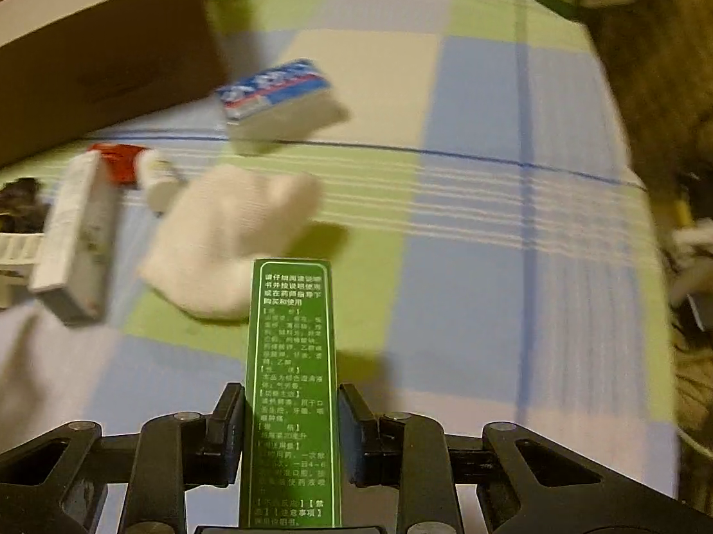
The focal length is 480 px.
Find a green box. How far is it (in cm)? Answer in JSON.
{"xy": [289, 463], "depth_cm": 11.4}
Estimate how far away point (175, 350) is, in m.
0.266
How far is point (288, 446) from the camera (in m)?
0.117
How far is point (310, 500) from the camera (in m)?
0.108
